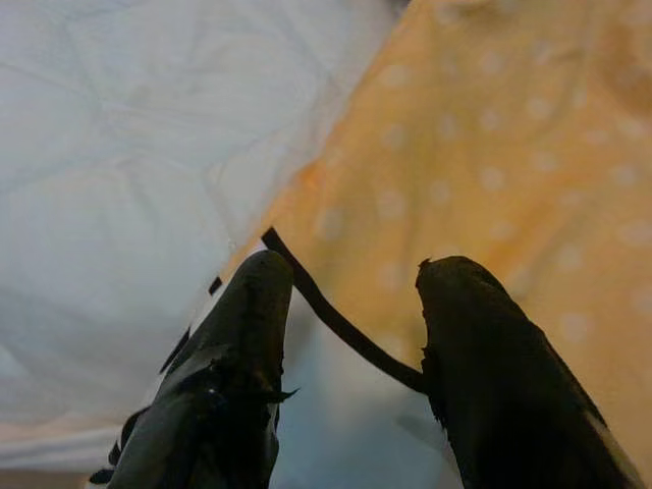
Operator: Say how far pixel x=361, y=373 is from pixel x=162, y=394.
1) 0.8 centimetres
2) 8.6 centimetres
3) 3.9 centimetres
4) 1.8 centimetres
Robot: 2)
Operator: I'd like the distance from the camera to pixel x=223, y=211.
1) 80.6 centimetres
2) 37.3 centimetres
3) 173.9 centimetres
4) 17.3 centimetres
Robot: 4)
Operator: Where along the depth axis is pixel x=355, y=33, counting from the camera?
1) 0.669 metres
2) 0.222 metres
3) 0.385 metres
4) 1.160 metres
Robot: 2)
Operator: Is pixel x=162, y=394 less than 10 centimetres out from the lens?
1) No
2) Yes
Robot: 2)
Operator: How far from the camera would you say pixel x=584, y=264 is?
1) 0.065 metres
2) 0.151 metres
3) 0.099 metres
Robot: 2)
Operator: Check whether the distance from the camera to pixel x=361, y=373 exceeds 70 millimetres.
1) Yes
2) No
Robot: 1)
